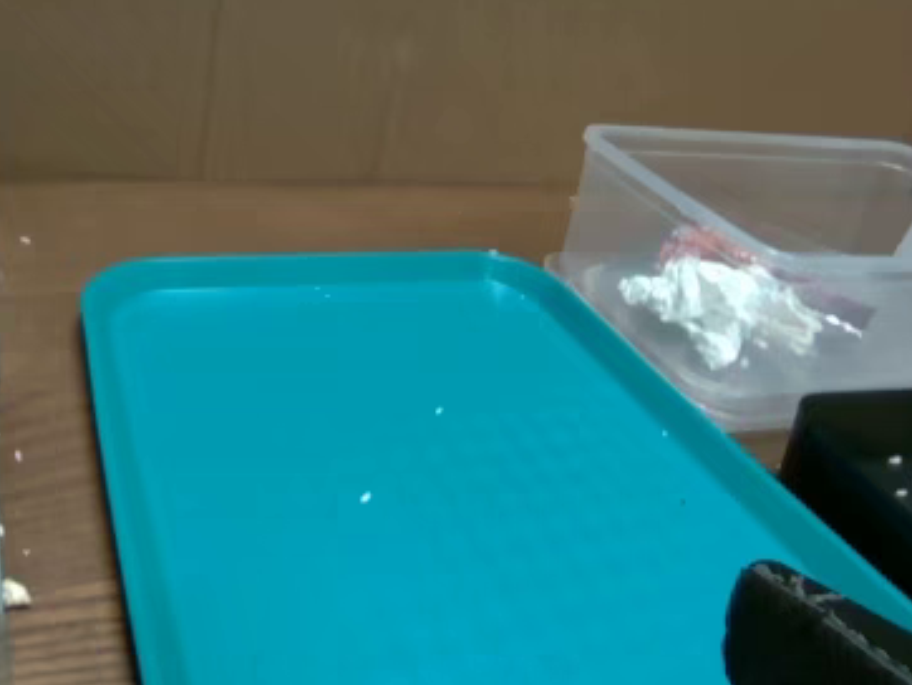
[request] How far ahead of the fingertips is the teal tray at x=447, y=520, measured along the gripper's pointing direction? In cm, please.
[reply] Roughly 20.1 cm.
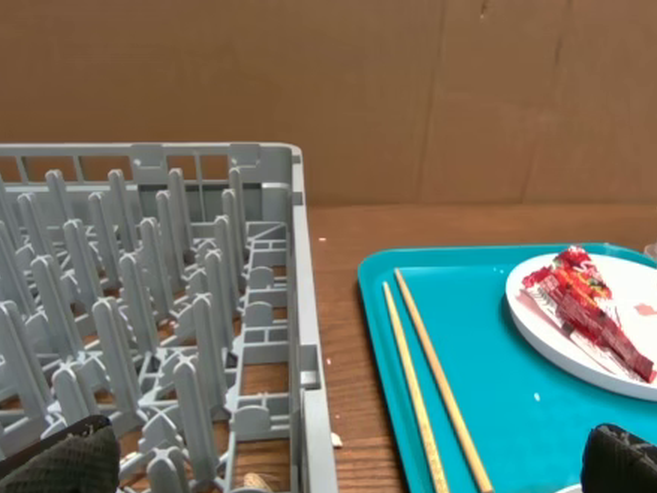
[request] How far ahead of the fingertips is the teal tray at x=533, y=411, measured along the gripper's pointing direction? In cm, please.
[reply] Roughly 17.8 cm.
